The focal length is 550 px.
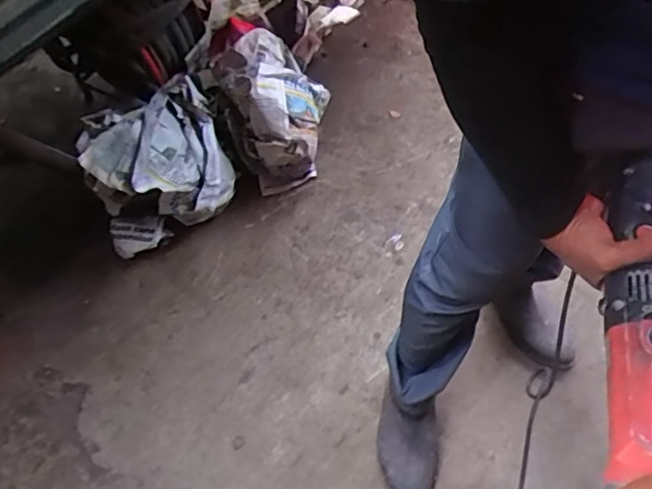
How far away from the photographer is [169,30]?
1.122 metres

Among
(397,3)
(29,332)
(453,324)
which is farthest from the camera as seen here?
(397,3)

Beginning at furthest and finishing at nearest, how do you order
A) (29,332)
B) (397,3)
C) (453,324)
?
(397,3) → (29,332) → (453,324)

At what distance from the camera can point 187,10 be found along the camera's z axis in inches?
43.36

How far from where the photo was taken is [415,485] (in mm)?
922

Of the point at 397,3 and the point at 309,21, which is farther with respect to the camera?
the point at 397,3

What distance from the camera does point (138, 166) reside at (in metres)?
1.013

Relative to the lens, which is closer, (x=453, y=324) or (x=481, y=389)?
(x=453, y=324)

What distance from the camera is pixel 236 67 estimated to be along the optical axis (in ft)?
3.719

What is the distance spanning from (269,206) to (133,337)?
40.5cm

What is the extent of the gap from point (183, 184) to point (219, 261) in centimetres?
19.0

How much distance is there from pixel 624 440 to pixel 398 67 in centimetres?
123.7

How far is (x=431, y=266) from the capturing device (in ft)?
2.350

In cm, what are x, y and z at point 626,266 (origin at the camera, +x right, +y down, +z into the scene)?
(25.2, 1.8, 46.0)

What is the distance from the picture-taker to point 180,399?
1.051 m

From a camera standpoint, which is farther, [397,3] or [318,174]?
[397,3]

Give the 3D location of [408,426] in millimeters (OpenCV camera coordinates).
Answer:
(141, 311, 935)

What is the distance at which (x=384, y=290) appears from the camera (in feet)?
3.754

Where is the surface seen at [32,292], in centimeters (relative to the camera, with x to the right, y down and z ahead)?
(-66.3, 10.9, 123.4)

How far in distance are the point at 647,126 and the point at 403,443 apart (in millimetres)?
667

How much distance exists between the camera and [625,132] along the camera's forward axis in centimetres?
47.7

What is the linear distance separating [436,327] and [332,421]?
0.370 m

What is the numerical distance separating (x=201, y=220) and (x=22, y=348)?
0.447 metres
